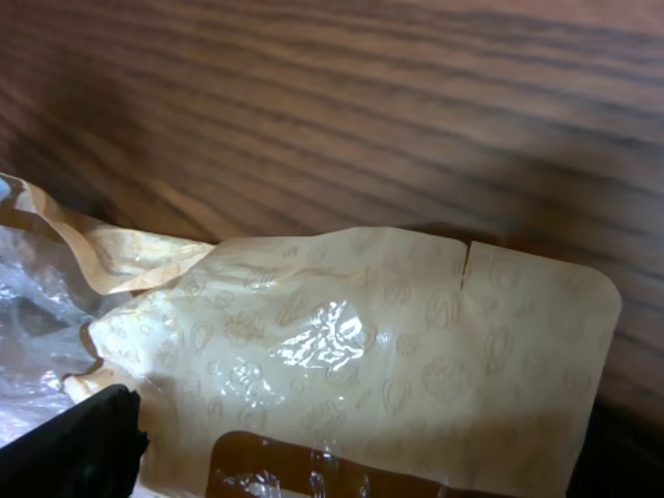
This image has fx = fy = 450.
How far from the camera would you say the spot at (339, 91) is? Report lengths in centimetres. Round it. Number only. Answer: 12
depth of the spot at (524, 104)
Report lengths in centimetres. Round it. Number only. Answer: 10
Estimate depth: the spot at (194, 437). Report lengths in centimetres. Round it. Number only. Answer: 9
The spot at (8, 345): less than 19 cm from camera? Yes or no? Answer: Yes
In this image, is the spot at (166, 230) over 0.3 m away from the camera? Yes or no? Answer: No
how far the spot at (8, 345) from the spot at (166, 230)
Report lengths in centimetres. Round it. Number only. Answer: 5
